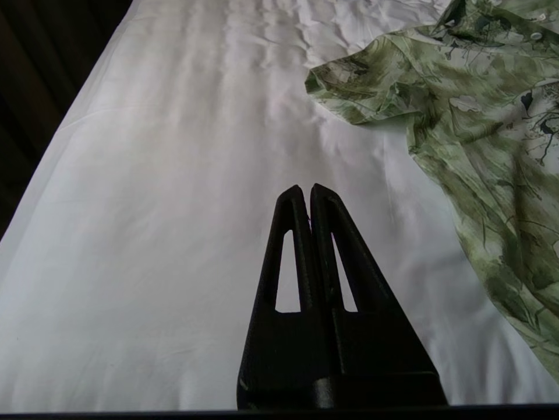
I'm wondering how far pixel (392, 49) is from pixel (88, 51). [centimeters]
148.5 centimeters.

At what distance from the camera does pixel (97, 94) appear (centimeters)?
49.8 centimeters.

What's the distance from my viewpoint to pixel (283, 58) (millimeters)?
589 millimeters.

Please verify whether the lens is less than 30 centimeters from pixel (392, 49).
No.

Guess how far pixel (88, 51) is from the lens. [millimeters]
1593 millimeters.

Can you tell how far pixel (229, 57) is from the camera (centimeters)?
58.6 centimeters.

